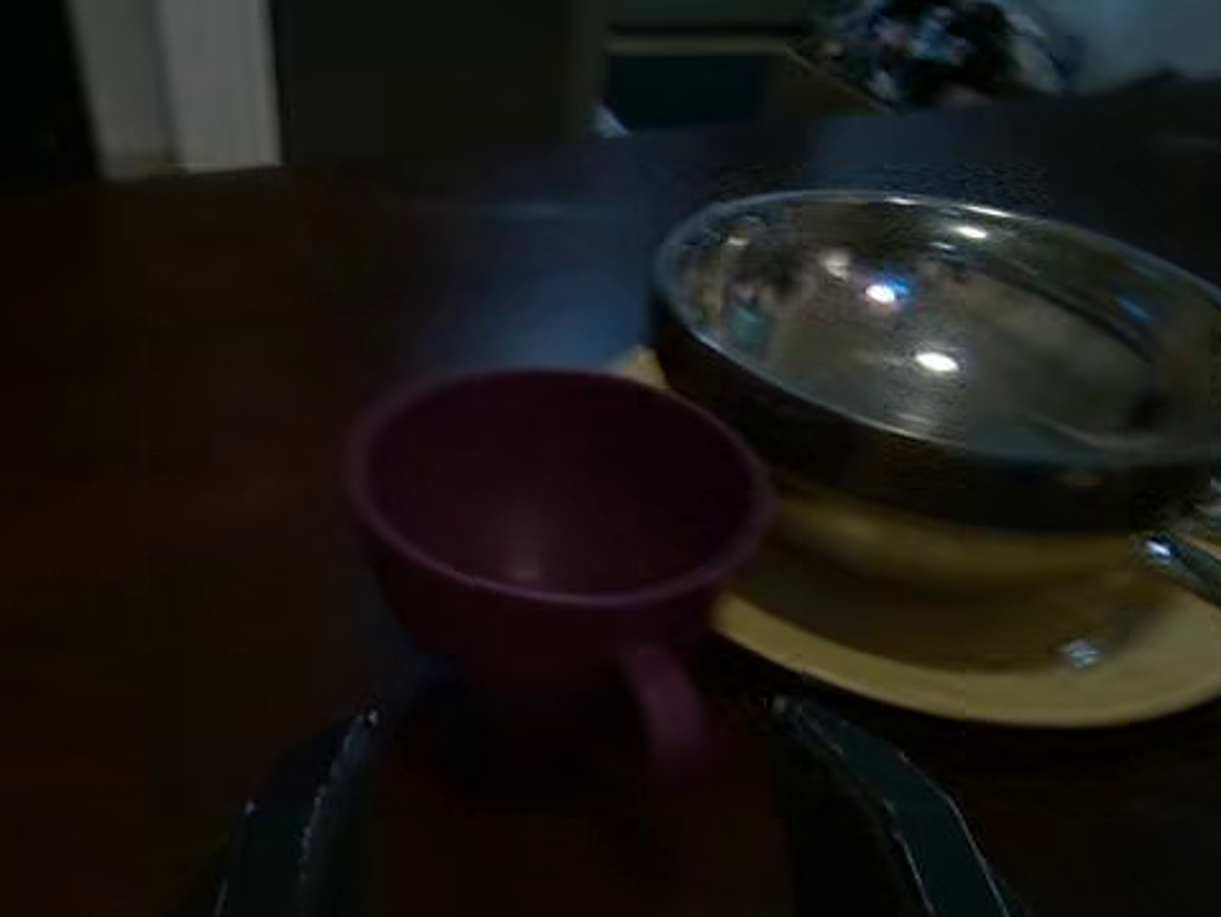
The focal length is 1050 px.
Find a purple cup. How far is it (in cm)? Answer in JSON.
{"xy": [555, 524], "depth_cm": 28.2}
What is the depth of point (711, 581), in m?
0.215
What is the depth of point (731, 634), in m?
0.282
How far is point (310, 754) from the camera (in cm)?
9.5
